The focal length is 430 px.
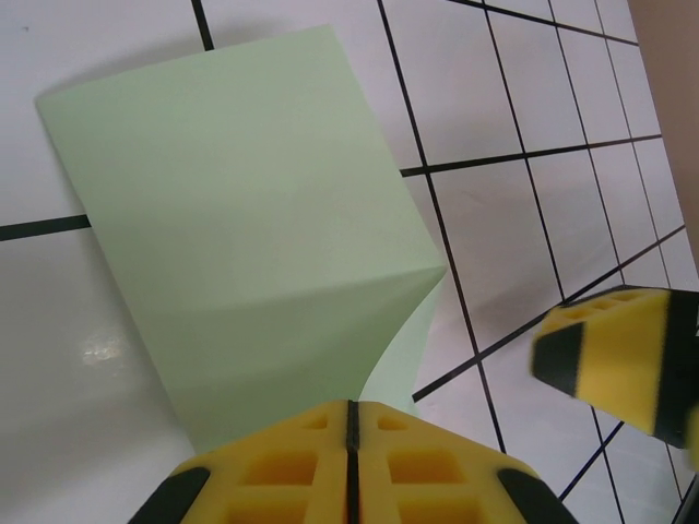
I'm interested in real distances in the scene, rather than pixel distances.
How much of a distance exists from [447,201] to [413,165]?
0.090 feet

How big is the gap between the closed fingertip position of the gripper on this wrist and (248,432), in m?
0.053

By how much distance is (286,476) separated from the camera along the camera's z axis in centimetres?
7.1

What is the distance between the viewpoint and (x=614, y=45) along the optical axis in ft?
1.349

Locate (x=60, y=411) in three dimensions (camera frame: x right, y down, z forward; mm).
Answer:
(-77, 40, 115)

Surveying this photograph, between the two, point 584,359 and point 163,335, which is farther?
point 584,359

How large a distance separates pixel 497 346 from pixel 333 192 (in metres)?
0.141

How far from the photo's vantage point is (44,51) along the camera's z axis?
125 mm

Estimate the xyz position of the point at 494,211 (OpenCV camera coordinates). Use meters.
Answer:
(0.085, -0.031, 0.250)

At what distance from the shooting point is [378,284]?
141 mm

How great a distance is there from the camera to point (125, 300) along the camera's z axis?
0.127 metres

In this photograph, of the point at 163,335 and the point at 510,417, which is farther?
the point at 510,417

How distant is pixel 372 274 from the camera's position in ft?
0.463

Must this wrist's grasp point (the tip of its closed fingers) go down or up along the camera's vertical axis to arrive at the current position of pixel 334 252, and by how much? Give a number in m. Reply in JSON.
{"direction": "up", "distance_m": 0.038}

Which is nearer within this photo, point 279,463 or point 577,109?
point 279,463

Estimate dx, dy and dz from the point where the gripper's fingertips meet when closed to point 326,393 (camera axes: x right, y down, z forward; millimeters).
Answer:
(-8, 6, 42)

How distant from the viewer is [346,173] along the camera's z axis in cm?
14.7

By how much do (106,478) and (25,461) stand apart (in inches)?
0.80

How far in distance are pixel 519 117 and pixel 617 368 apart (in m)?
0.181

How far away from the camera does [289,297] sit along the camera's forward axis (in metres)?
0.136

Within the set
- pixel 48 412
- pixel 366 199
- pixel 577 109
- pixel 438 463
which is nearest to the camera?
pixel 438 463

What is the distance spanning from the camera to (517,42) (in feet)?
0.975

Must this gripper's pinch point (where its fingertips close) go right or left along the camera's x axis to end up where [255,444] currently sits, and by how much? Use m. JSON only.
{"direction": "left", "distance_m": 0.017}

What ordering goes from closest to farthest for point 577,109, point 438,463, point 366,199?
point 438,463 → point 366,199 → point 577,109

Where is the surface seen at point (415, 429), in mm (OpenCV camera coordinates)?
(12, 29, 76)

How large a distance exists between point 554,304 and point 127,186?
251 millimetres

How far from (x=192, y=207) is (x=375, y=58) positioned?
0.418 ft
